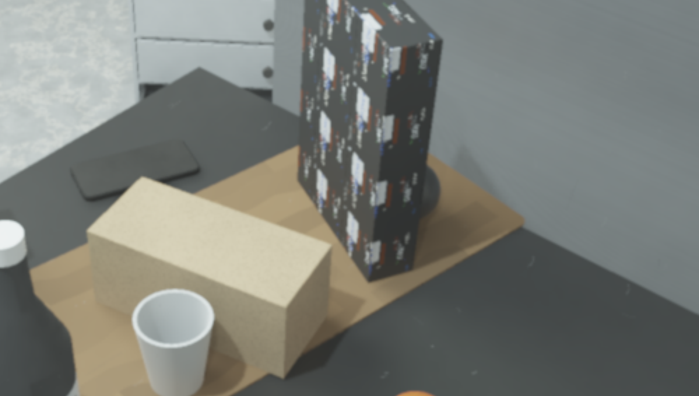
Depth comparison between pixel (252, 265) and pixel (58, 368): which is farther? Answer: pixel (252, 265)
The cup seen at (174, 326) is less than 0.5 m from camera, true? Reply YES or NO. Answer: NO
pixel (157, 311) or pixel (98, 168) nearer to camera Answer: pixel (157, 311)
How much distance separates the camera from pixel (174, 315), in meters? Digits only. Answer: 1.056
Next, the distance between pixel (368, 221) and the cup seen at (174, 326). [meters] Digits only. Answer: 0.230
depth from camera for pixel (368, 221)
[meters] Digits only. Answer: 1.149
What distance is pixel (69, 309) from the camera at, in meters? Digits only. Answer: 1.131
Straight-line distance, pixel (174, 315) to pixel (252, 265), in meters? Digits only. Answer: 0.090
